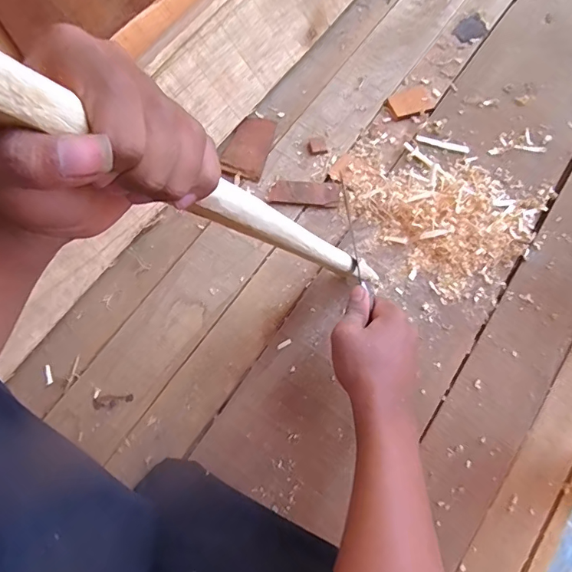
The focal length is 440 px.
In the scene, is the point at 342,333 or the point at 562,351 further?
the point at 562,351

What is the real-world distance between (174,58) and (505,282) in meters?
0.487

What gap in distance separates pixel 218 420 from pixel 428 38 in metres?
0.634

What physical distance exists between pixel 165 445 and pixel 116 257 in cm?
22.6

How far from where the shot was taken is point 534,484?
0.471 metres

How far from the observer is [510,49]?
2.216 feet

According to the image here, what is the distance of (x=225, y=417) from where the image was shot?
48.5cm

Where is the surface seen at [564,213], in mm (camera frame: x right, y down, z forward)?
(362, -94, 576)

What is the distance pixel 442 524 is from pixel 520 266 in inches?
12.37

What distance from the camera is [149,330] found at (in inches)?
20.42

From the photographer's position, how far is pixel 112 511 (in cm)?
35.4

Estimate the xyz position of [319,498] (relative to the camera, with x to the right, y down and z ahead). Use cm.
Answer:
(3.5, 22.4, 46.7)

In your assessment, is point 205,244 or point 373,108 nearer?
point 205,244

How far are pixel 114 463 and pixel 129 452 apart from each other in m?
0.019

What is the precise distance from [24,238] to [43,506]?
20.7 centimetres

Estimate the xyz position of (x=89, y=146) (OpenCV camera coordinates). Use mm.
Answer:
(-73, -51, 163)

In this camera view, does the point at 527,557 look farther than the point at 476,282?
No

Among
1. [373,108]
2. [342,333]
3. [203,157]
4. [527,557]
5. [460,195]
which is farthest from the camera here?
[373,108]

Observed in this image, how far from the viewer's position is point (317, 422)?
485 millimetres

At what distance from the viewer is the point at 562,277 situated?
0.548 meters

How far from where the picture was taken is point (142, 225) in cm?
54.1

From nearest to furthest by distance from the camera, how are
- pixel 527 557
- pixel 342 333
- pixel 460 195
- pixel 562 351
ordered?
pixel 342 333
pixel 527 557
pixel 562 351
pixel 460 195

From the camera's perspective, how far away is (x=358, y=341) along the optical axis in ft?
1.276
